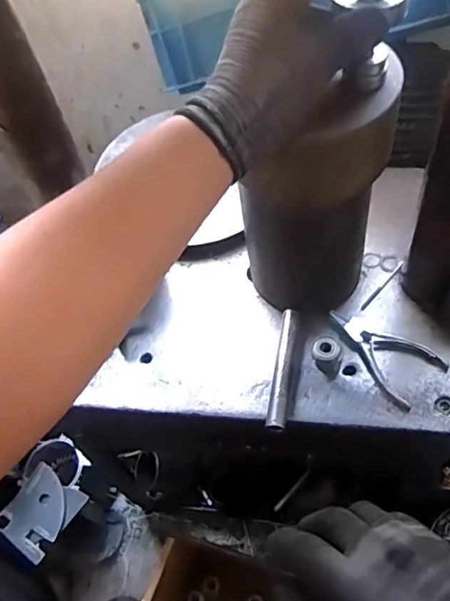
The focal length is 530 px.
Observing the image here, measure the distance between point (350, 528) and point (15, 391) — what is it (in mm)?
208

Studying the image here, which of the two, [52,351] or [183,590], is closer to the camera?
[52,351]

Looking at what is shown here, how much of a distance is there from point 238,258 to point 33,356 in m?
0.408

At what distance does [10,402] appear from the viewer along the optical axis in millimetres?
285

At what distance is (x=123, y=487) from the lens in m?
0.925

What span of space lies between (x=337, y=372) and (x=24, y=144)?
37.2 centimetres

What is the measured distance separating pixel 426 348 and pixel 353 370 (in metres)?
0.081

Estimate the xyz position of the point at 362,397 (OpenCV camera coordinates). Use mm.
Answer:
(143, 101, 538)

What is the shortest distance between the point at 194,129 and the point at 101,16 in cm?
82.9

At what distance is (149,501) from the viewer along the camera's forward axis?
0.919m

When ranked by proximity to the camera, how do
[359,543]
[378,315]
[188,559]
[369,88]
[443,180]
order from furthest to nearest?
[188,559], [378,315], [443,180], [369,88], [359,543]

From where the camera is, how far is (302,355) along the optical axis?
57.4cm

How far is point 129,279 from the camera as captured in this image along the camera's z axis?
32.4 centimetres

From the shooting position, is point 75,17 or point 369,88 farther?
point 75,17

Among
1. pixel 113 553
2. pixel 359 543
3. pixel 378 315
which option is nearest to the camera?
pixel 359 543

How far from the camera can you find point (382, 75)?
42.0 cm

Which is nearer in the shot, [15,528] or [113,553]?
[15,528]

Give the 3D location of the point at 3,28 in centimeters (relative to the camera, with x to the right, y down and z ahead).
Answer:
(-16.7, -20.6, 44.5)

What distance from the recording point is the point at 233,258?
2.203ft

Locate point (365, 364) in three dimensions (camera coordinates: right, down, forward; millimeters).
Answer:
(150, 69, 555)

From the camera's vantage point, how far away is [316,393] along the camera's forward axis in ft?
1.799

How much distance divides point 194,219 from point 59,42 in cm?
87.0

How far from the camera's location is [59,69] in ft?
3.630
